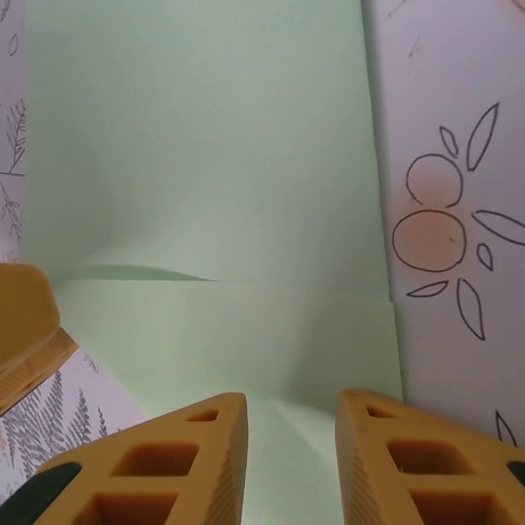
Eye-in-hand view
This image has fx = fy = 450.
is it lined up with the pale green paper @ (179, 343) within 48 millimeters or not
Yes
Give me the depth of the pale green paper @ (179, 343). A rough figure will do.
Approximately 121 millimeters.
